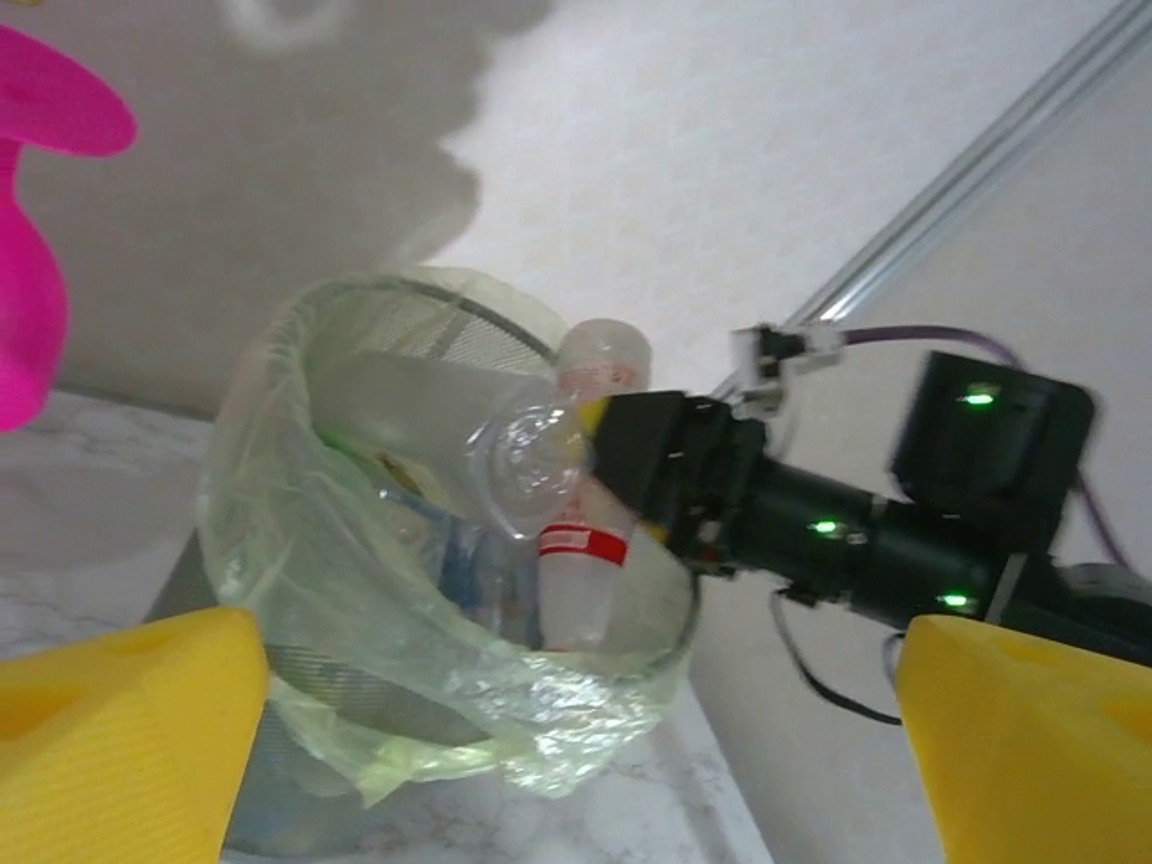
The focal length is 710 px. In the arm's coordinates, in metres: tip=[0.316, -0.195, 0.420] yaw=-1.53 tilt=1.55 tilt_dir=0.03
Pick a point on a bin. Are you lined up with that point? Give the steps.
Bin: at (252, 468)
Where the gripper would land if lowered straight down: below the image
Error right in the image ≈ -0.051 m
Error up in the image ≈ 0.158 m
Image right, in the arm's axes = (cos(yaw), sin(yaw)) = (cos(-1.53), sin(-1.53)) = (0.041, -0.999)
Image up, in the arm's axes = (-sin(yaw), cos(yaw)) = (0.999, 0.041)
Move = error right × image right + error up × image up = -0.051 × (0.041, -0.999) + 0.158 × (0.999, 0.041) = (0.156, 0.057) m
Goal = tip + move = (0.316, -0.195) + (0.156, 0.057) = (0.472, -0.138) m
Length of the move = √(0.156² + 0.057²) = 0.166 m
Lined up (within 0.02 m)? 0.166 ≥ 0.02, so no
